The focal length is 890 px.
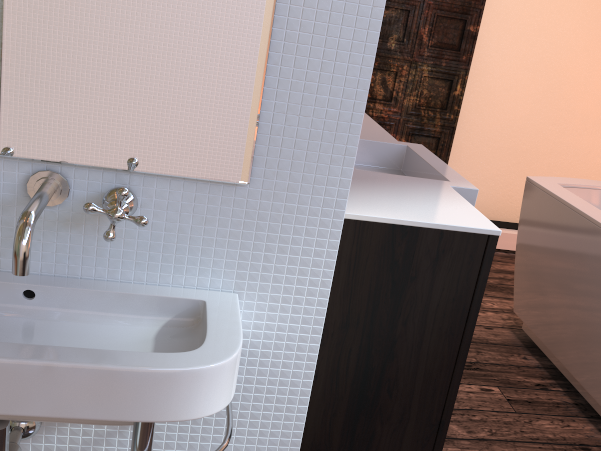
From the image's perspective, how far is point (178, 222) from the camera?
1.47 meters

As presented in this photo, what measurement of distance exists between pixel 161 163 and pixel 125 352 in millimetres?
335

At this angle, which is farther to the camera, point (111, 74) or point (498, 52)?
point (498, 52)

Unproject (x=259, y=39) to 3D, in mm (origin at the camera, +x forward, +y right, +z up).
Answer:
(1373, -60, 278)

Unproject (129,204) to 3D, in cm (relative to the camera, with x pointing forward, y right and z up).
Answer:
(137, -26, 3)

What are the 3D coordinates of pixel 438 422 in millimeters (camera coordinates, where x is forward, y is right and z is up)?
(1939, 308, -440)

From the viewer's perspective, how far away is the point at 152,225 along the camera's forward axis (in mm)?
1460

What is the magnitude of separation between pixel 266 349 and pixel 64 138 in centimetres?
49

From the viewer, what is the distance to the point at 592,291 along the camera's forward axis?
3.00 meters

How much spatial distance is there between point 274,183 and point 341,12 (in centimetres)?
29

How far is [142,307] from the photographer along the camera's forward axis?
4.75ft

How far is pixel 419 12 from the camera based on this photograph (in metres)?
4.79

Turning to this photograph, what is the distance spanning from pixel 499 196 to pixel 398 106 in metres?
0.85

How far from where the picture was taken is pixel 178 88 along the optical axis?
1382 millimetres

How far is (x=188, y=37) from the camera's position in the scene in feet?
4.47

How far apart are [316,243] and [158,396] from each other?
43cm

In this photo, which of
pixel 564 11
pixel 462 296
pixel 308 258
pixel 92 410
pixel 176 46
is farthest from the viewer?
pixel 564 11

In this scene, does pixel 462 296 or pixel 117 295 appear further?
pixel 462 296

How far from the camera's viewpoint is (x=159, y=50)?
4.47 ft

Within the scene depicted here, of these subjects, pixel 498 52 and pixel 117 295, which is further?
pixel 498 52

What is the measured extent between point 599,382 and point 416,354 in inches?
51.5

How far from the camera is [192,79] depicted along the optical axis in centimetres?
138

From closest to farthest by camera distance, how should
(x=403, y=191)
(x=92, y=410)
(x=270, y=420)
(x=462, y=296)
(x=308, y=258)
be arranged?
1. (x=92, y=410)
2. (x=308, y=258)
3. (x=270, y=420)
4. (x=462, y=296)
5. (x=403, y=191)
